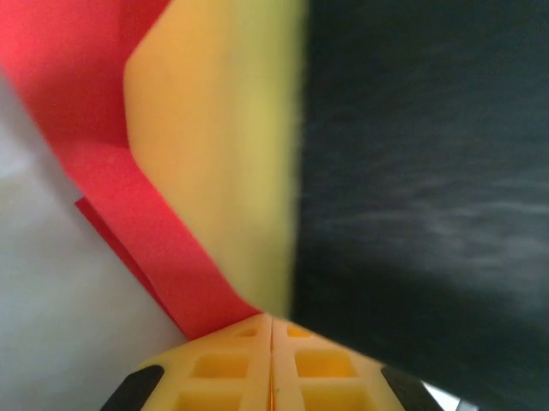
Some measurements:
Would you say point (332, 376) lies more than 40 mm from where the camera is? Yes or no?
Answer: Yes
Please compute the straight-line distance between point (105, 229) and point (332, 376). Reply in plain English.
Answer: roughly 55 mm
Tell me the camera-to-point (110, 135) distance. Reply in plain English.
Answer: About 63 mm from the camera.
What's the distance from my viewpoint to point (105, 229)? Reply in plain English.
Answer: It's 64 mm away.
